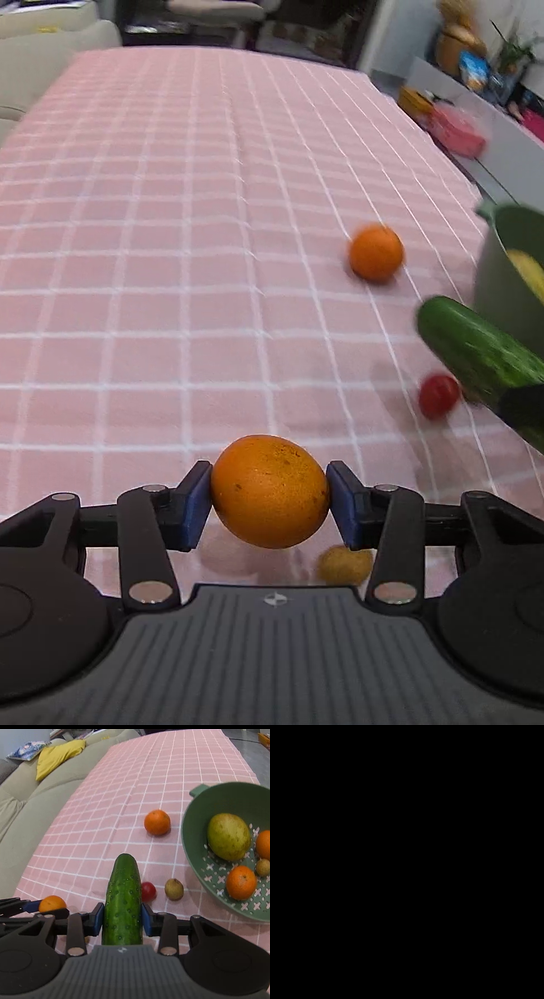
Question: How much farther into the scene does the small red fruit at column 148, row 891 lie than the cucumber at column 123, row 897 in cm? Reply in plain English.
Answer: 8.7 cm.

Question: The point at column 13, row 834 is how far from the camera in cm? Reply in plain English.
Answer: Looks like 60.0 cm.

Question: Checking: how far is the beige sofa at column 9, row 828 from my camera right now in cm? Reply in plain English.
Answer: It's roughly 68.5 cm from the lens.

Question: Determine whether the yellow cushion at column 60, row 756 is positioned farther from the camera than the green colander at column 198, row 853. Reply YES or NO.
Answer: YES

